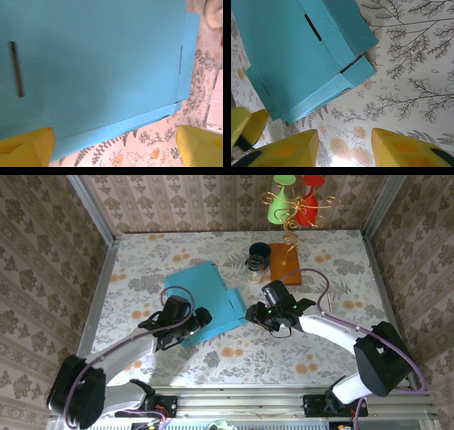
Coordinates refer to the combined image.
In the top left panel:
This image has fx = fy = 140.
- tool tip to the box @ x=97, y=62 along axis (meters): 0.069
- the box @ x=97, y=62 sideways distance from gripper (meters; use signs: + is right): -0.018
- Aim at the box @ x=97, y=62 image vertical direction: up
